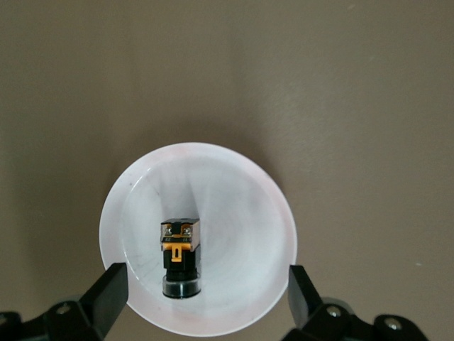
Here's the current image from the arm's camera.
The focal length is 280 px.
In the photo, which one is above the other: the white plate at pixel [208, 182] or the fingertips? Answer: The white plate at pixel [208, 182]
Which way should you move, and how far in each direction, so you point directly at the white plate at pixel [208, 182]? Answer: Left by 1 centimetre, up by 4 centimetres
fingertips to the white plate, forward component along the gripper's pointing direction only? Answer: Approx. 10 centimetres
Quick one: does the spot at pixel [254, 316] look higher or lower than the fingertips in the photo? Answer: Lower
